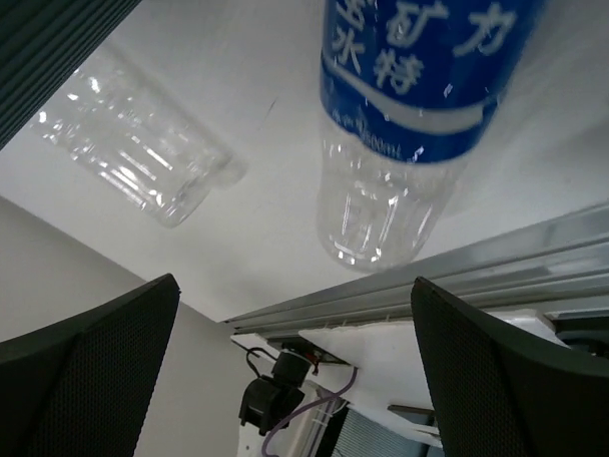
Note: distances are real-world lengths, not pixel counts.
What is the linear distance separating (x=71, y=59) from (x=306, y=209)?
0.200 meters

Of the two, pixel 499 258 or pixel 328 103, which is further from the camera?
pixel 499 258

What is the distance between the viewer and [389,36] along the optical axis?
10.2 centimetres

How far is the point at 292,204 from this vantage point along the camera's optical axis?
12.83 inches

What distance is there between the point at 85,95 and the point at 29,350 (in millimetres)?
315

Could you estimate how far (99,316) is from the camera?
0.330 ft

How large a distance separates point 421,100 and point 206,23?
147mm

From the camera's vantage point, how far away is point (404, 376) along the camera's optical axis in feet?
1.922

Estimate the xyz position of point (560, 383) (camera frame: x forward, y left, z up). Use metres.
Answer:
(0.060, -0.040, -0.024)

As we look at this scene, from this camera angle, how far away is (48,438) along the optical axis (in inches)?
2.98

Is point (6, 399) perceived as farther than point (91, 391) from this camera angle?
No

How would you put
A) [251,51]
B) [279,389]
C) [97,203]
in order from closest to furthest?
[251,51] < [97,203] < [279,389]

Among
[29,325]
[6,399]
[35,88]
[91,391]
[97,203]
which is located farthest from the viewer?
[29,325]

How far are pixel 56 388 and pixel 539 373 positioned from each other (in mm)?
91

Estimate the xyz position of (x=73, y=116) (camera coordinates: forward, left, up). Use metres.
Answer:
(0.374, 0.218, 0.106)

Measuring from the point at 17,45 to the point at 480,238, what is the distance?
0.812ft

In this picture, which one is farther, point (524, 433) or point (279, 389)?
point (279, 389)

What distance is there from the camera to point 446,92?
4.30 inches

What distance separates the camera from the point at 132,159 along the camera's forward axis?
39.5 centimetres

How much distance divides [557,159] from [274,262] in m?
0.318

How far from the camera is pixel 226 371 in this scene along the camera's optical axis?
3.220 feet

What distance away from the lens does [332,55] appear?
124 millimetres

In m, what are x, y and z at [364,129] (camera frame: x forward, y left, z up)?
(0.135, -0.020, 0.034)
